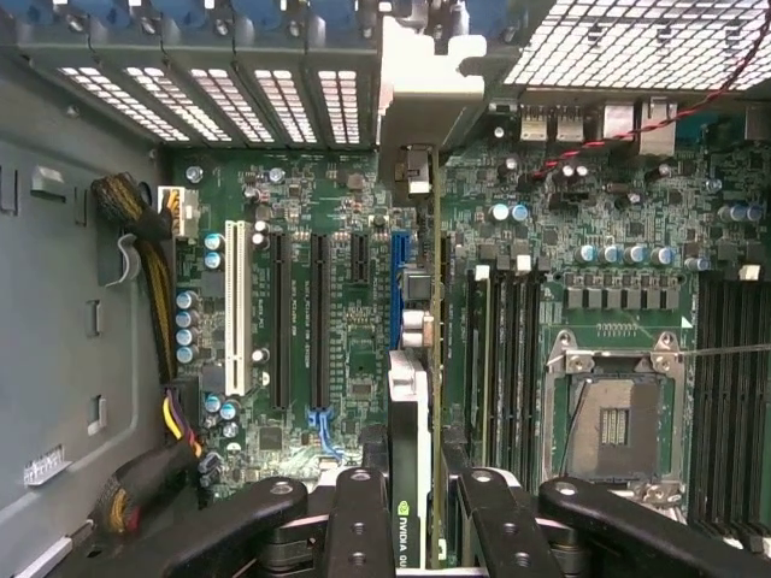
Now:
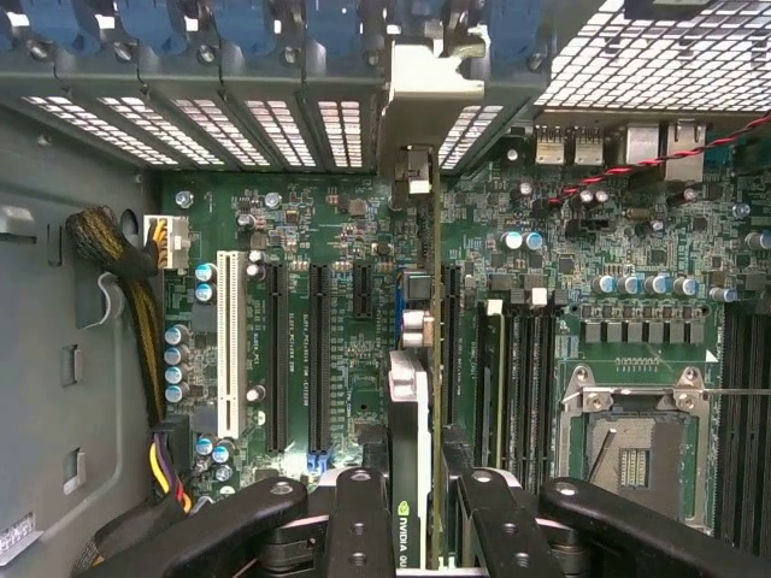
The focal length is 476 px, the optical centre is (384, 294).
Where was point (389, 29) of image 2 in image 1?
[381, 6]
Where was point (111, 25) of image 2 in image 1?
[138, 4]
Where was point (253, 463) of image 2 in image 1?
[258, 420]
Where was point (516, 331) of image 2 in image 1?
[503, 298]
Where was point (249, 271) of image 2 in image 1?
[255, 240]
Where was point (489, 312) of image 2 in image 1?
[477, 277]
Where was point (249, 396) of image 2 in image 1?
[255, 357]
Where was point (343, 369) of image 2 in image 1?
[342, 332]
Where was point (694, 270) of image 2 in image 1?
[670, 241]
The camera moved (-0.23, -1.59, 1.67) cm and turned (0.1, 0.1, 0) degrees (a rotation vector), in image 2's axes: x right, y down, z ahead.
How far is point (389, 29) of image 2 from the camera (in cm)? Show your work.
Same point in image 1: (381, 6)
Lens distortion: small
Without the rotation = (381, 6) rotated by (-0.1, -0.1, 0) degrees = (380, 7)
Disparity in y = 7 - 29 = -22 px
Pixels from centre = 7 - 294 = -287 px
Depth = (focal length * move down - pixels from centre * move ahead) / disparity = (476 * (-1.59) - (-287) * 1.67) / (-22) = (-756.84 - (-479.29)) / (-22) = -277.55 / (-22) = 12.6 cm
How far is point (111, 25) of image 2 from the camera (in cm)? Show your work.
Same point in image 1: (138, 4)
Lens distortion: small
Without the rotation = (138, 4) rotated by (-0.1, -0.1, 0) degrees = (137, 5)
Disparity in x = 137 - 111 = 26 px
Pixels from centre = 137 - 384 = -247 px
Depth = (focal length * move right - pixels from centre * move ahead) / disparity = (476 * (-0.23) - (-247) * 1.67) / 26 = (-109.48 - (-412.49)) / 26 = 303.01 / 26 = 11.7 cm
